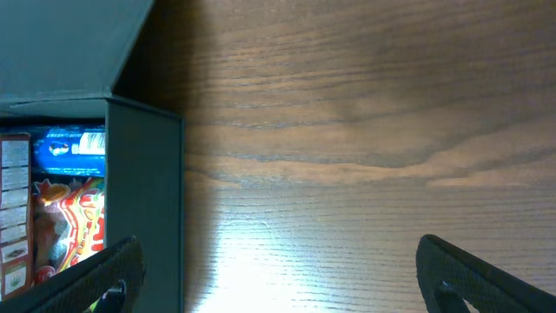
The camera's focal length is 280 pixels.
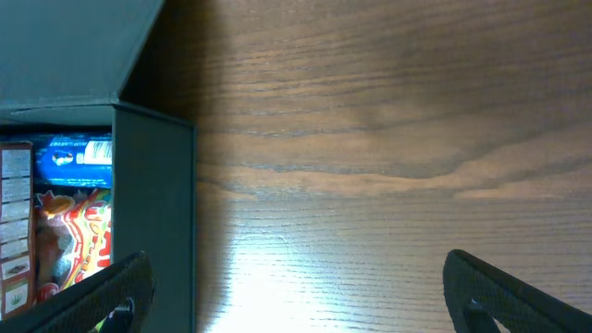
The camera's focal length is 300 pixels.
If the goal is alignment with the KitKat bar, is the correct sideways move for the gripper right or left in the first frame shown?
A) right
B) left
B)

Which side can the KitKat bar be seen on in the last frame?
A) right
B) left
B)

